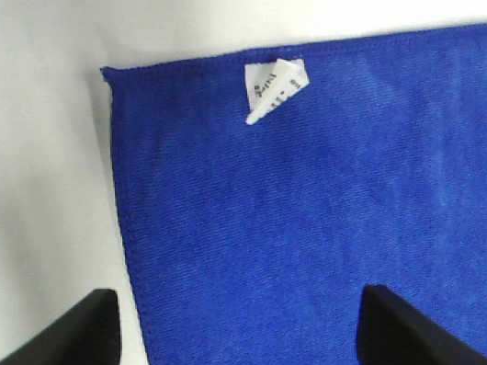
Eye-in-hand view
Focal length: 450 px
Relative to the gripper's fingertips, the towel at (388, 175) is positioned 7.1 centimetres to the right, 0.9 centimetres up and 9.9 centimetres forward.
